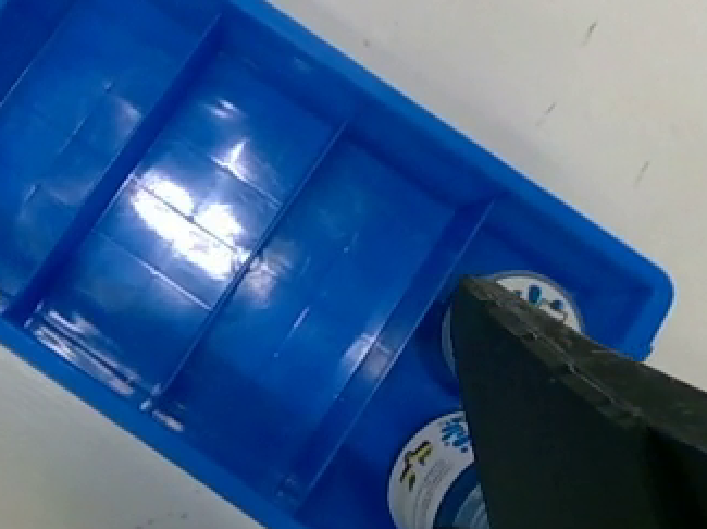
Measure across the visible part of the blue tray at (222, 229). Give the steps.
True span ≈ 19.4 cm
Opposite edges: (131, 432), (374, 78)
Apparent span = √((374 - 131)² + (432 - 78)²) = 429 px
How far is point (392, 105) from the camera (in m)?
0.399
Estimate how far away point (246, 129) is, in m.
0.476
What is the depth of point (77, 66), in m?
0.475
